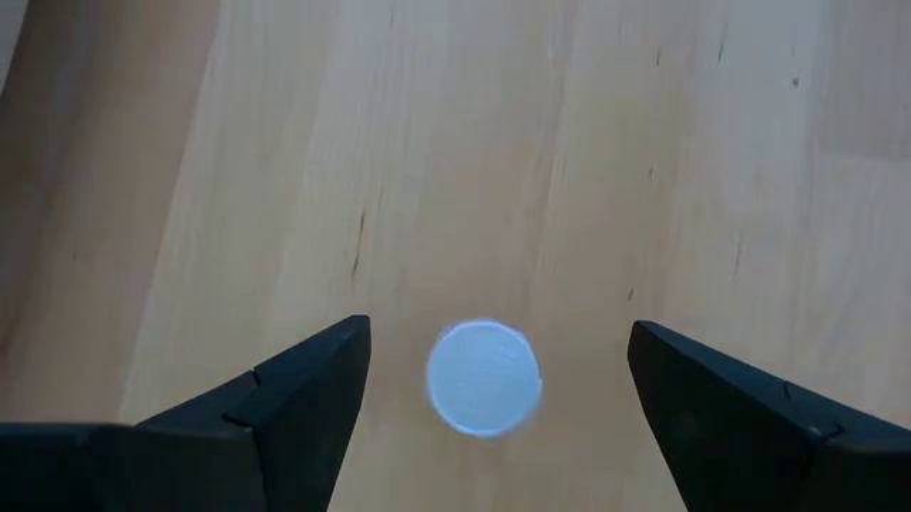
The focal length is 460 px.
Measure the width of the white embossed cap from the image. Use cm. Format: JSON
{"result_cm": 2.6}
